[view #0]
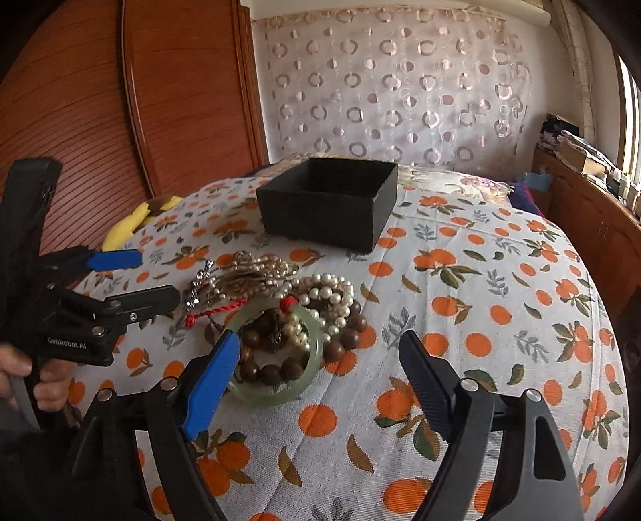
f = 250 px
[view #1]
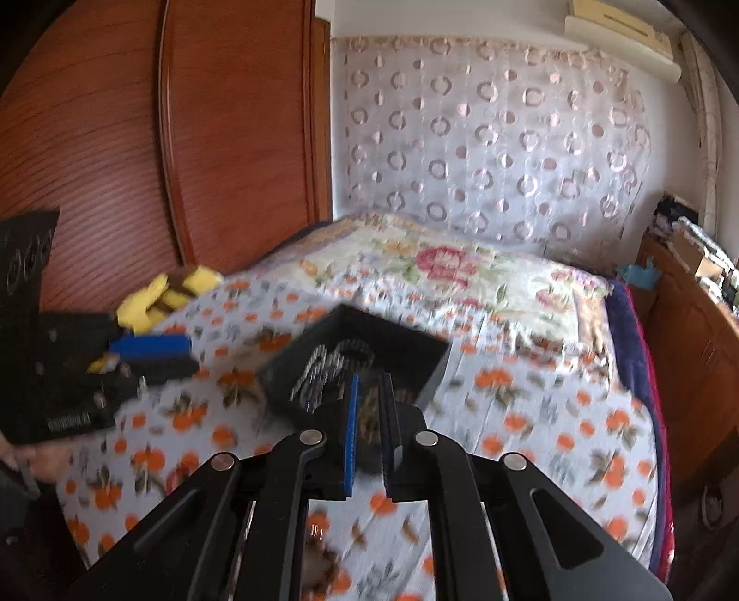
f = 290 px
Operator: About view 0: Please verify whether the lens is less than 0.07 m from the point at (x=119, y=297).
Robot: no
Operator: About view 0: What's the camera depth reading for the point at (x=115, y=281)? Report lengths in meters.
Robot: Close to 0.246 m.
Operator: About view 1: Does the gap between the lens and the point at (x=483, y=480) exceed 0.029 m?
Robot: yes
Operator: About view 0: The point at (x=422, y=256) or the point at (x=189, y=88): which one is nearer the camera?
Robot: The point at (x=422, y=256) is closest.
